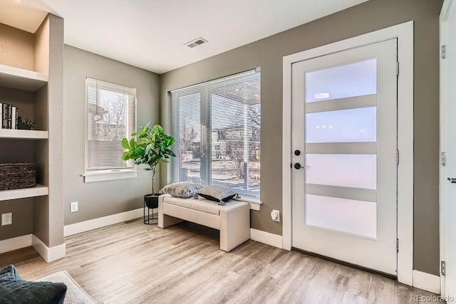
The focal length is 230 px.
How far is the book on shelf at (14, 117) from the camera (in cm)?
227.3
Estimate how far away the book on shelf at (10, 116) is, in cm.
224.8
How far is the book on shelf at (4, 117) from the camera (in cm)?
220.9
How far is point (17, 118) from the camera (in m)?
2.305
